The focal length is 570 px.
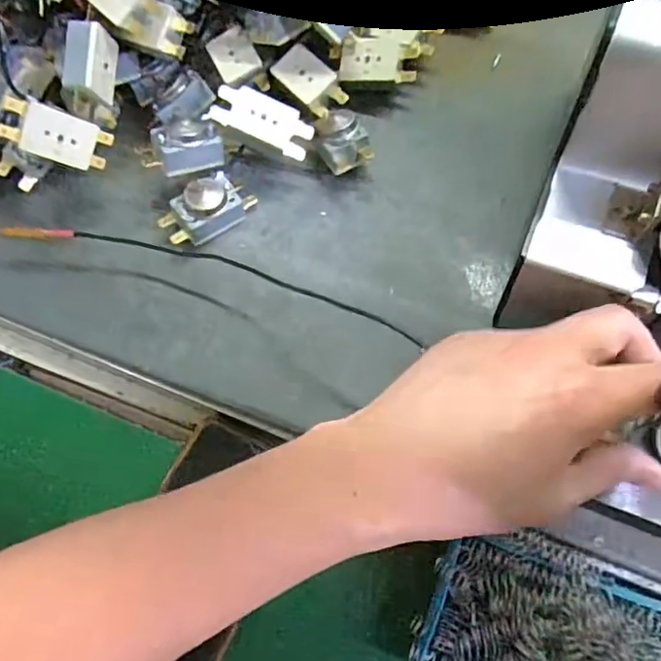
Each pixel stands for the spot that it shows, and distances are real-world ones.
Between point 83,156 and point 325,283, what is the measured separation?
6.34 inches

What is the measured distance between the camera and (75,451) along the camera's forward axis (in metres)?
0.362

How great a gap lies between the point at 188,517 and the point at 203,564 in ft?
0.061

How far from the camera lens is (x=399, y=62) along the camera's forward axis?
370 mm

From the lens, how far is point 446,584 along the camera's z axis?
11.09 inches

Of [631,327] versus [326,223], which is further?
[326,223]

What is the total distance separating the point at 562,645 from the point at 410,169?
0.905 feet

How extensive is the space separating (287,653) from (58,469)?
180mm

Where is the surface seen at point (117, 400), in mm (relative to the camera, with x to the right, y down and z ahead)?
(-135, 44, 362)

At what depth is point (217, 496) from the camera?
0.227 m

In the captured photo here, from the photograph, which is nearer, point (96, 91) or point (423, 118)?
point (96, 91)

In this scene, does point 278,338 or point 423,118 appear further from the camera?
point 423,118

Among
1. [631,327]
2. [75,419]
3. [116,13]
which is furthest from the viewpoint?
[75,419]

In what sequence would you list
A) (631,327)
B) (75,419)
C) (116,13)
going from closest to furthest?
1. (631,327)
2. (116,13)
3. (75,419)

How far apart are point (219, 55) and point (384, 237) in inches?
6.46

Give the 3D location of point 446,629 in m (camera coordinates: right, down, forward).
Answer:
(0.056, 0.144, 0.275)

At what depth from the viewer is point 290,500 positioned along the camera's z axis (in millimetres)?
217

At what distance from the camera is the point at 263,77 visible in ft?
1.234

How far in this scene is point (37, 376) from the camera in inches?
14.73

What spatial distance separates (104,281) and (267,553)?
0.717ft

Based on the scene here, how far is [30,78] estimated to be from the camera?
35.1 cm

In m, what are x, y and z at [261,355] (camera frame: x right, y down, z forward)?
(-0.039, 0.014, 0.328)

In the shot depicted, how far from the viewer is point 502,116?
0.372 metres
